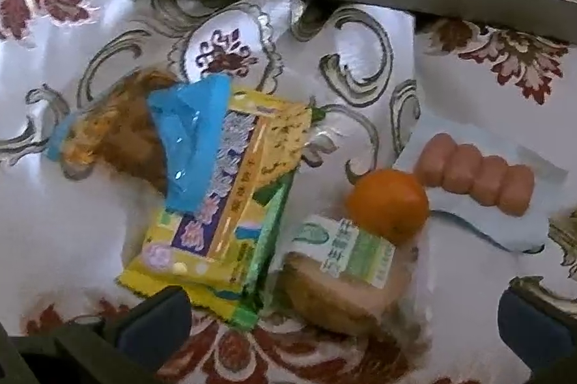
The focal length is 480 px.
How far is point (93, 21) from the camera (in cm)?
26.0
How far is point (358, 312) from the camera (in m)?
0.175
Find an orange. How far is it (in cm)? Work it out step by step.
Location: (386, 202)
Edges: (355, 184), (425, 222)
Span in pixels = √((425 − 355)² + (222 − 184)²) = 80 px
Actual span ≈ 3.7 cm
Depth = focal length × actual span / span in pixels = 480 × 3.7 / 80 = 22.2 cm
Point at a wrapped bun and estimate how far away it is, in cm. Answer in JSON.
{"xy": [341, 276], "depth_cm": 17.7}
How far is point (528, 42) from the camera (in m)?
0.300
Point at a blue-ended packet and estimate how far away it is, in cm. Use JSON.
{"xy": [186, 138], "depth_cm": 20.3}
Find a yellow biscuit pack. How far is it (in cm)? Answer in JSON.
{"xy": [226, 205], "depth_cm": 19.8}
